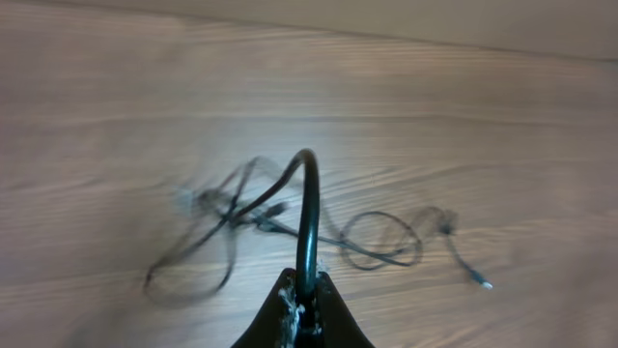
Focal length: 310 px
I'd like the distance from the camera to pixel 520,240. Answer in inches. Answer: 23.7 in
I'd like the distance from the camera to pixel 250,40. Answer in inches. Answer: 20.4 in
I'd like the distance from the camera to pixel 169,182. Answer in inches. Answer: 17.3 in
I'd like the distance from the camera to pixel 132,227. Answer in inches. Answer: 16.3 in
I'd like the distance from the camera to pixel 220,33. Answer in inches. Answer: 19.8 in
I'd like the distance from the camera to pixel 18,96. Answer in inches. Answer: 16.0 in
